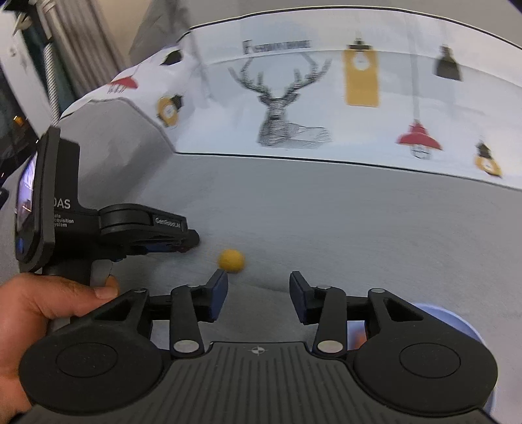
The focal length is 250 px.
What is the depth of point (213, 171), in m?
0.381
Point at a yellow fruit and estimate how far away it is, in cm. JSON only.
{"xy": [231, 261], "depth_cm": 25.2}
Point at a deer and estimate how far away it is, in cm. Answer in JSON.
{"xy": [274, 130], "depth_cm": 40.7}
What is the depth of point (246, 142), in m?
0.409
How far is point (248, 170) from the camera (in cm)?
36.6
